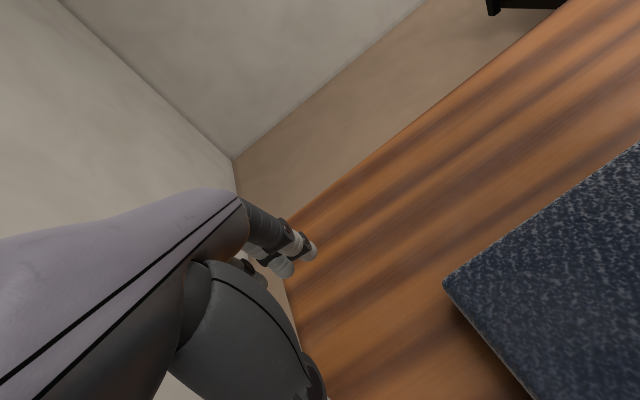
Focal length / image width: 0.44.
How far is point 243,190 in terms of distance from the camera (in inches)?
90.06

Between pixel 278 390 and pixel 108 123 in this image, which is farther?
pixel 108 123

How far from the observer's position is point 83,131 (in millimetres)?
1217

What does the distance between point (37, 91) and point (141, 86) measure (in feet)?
3.440

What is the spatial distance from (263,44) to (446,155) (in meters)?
2.415

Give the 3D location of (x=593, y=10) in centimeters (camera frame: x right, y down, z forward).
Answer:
(30.7, -21.2, 32.9)

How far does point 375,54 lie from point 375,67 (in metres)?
0.226

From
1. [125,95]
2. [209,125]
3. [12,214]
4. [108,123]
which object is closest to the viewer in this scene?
[12,214]

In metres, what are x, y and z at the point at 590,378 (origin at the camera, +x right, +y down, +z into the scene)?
(0.130, 0.086, 0.141)

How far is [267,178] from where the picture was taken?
2.191 metres

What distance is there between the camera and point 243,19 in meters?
2.208

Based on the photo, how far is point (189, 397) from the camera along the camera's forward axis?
2.743 ft

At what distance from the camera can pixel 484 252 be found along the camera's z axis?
0.669ft

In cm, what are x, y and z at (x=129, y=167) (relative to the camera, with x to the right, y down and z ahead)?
(-86.0, -14.7, 132.5)

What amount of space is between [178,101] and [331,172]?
147.8cm

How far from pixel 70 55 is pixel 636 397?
218.8 centimetres

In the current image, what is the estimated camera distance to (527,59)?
0.340 m

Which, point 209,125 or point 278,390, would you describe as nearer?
point 278,390

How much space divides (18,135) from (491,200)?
4.302 feet

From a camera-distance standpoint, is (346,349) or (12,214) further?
(12,214)

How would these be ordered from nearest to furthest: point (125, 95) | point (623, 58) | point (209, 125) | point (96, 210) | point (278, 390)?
point (278, 390) → point (623, 58) → point (96, 210) → point (125, 95) → point (209, 125)

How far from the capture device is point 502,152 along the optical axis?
0.284 m

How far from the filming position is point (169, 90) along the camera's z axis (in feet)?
7.561
